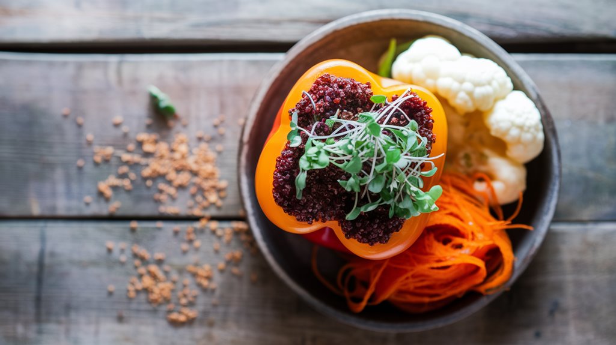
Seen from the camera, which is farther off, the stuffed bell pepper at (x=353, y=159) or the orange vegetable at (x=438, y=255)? The orange vegetable is the more distant one.
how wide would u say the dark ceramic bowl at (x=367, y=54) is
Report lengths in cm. I'd put it at 16.9 cm.
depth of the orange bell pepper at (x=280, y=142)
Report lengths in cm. Approximately 38.4 cm.
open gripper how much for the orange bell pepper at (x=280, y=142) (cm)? Roughly 8.7 cm.
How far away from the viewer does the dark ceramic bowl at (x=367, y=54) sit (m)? Approximately 0.442 m.
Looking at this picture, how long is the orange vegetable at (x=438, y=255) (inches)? It comes to about 4.2 in.
